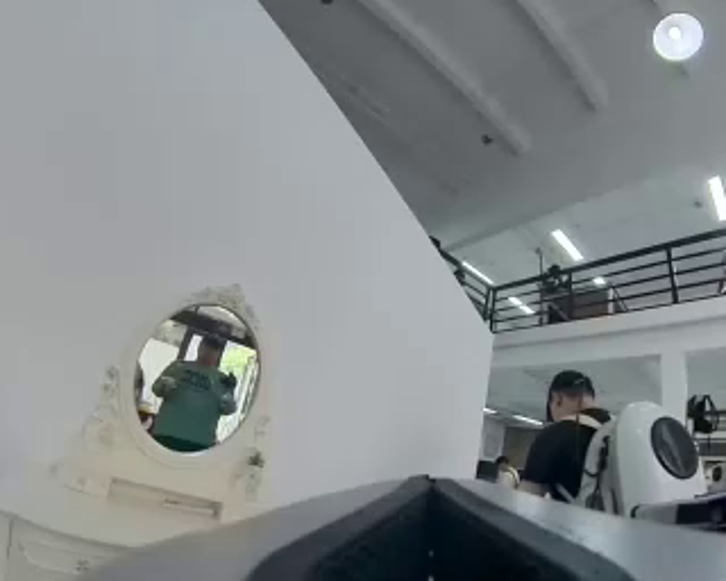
The distance between the lens and the point at [640, 337] is two hundred seventy-seven centimetres.
The range from the camera to the point at [200, 209] is one hundred forty-one centimetres.
From the viewpoint of this photo, the point at [134, 141] is one hundred thirty-one centimetres away.
The distance between the lens and the point at [670, 196] is four hundred seven centimetres.
Given the point at [668, 198] and the point at [404, 448], the farther one from the lens is the point at [668, 198].
The distance from the point at [380, 389] to the point at [670, 196] is five hundred seventy-two centimetres.
